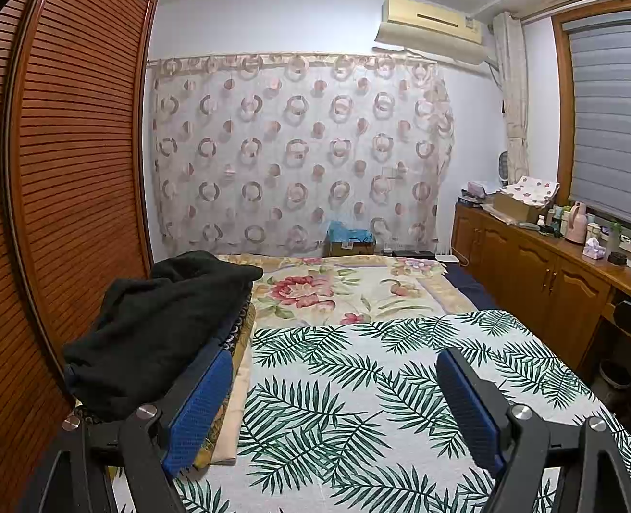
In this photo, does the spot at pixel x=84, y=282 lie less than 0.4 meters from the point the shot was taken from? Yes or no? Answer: No
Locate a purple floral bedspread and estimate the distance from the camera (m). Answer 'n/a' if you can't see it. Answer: n/a
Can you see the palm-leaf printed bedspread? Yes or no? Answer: Yes
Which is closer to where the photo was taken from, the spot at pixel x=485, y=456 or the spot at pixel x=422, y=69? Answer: The spot at pixel x=485, y=456
